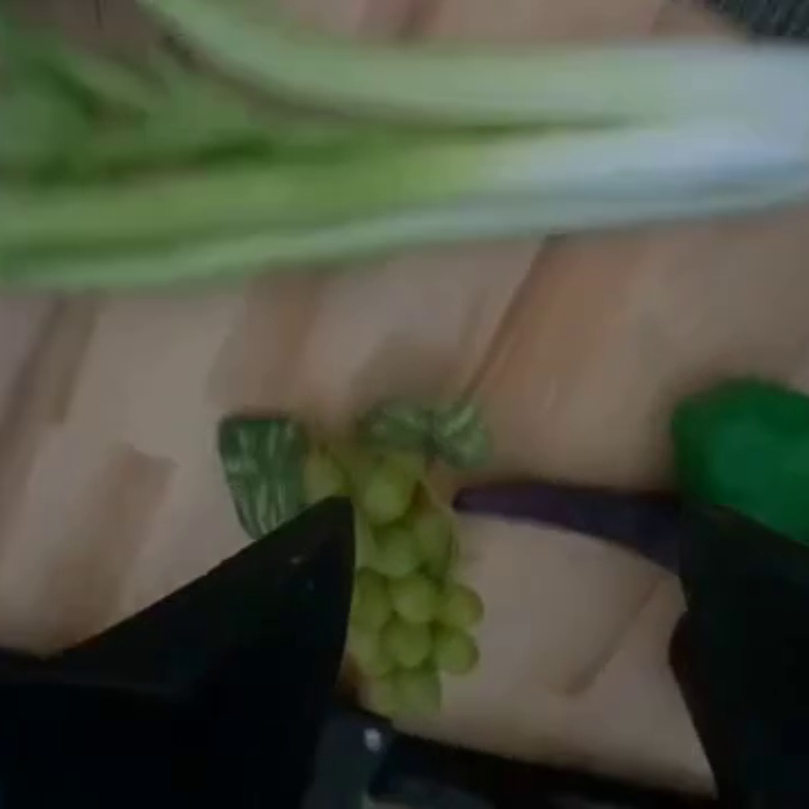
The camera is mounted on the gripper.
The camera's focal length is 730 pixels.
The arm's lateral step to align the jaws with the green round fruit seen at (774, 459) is eleven centimetres to the right.
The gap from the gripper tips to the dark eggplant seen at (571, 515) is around twenty-one centimetres.
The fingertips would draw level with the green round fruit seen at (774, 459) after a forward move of seventeen centimetres.
